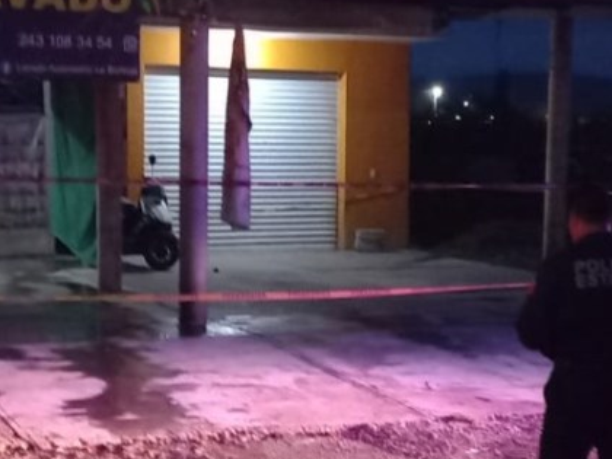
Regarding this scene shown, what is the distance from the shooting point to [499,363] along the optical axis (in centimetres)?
1162

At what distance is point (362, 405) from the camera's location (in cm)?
988

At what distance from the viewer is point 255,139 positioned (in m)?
20.4

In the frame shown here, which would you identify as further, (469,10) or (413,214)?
(413,214)

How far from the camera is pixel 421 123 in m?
39.2

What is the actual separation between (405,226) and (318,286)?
605 centimetres

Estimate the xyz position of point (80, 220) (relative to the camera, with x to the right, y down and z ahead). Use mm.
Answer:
(-2757, -117, 17380)

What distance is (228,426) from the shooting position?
9.06 metres

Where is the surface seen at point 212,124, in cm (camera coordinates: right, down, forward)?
(-134, -150, 2044)

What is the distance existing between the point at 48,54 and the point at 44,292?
13.1 ft

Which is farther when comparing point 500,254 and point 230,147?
point 500,254

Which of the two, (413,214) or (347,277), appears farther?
(413,214)

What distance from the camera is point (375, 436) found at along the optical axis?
9096mm

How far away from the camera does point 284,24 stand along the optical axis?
15334mm

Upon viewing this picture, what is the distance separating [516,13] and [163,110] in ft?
21.1

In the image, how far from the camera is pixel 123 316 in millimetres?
12972

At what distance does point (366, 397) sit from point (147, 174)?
9699 mm

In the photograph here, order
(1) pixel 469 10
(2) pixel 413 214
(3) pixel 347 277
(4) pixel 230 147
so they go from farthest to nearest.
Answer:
(2) pixel 413 214 → (3) pixel 347 277 → (1) pixel 469 10 → (4) pixel 230 147

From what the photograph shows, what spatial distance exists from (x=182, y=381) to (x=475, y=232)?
14.6 meters

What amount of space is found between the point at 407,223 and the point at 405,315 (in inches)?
318

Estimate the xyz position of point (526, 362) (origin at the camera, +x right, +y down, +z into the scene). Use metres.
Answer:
(1.76, 1.07, 11.80)

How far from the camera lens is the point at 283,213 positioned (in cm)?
2060

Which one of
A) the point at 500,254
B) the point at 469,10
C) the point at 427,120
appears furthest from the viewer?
the point at 427,120
